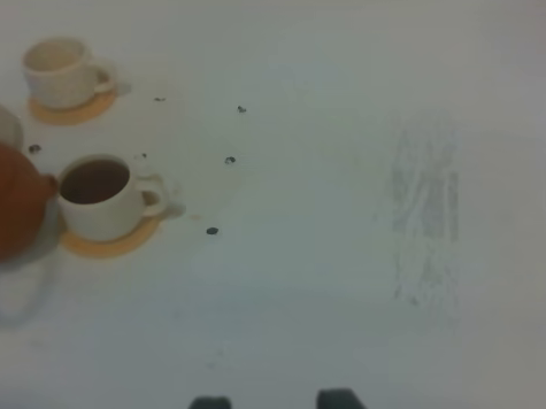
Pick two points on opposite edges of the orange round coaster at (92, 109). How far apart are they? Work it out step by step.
Physical size ~ 6.5 cm
Opposite edges: (31, 113), (110, 105)
Apparent size = sqrt((110 - 31)**2 + (113 - 105)**2) = 79 px
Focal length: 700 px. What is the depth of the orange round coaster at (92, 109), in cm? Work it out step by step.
Depth = focal length * physical size / apparent size = 700 * 6.5 / 79 = 57.6 cm
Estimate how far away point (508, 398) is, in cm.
38.0
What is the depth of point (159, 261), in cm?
46.6
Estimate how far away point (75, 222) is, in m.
0.46
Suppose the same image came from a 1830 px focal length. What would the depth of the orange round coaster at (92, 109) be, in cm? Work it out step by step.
Depth = focal length * physical size / apparent size = 1830 * 6.5 / 79 = 150.6 cm
